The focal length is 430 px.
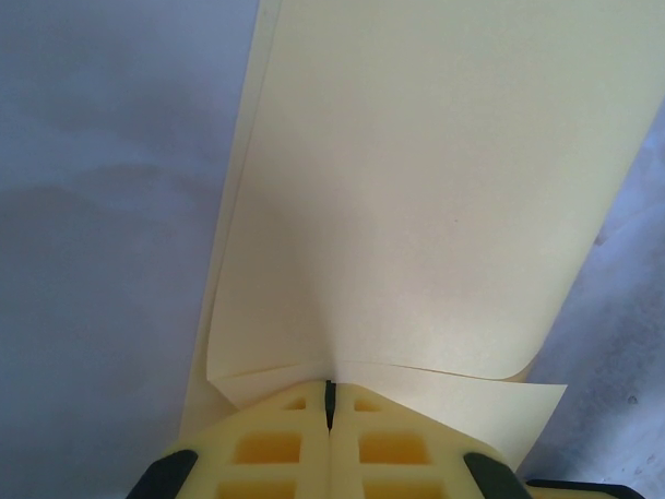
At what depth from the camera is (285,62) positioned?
0.211 ft

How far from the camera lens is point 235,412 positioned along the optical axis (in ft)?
0.276

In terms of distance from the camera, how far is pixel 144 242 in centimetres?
6.5

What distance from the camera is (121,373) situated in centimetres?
7.1

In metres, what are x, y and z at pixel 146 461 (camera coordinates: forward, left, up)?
(0.080, 0.035, -0.040)

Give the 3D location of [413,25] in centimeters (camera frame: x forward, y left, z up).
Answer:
(7.1, -1.3, 3.7)

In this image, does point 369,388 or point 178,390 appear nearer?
point 178,390

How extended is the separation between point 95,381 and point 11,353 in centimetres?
1.3

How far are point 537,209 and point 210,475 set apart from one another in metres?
0.091

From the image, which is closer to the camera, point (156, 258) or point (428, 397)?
point (156, 258)

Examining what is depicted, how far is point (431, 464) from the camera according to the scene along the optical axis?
6.2 centimetres

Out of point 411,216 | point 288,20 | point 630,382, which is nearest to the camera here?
point 288,20

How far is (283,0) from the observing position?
2.40 inches

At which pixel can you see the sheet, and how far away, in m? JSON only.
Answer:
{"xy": [422, 180], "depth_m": 0.085}

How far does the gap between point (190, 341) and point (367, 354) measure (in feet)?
0.132

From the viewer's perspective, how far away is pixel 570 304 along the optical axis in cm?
13.1

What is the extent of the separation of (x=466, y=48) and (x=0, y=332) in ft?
0.291

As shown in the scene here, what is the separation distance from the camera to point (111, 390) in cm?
7.1
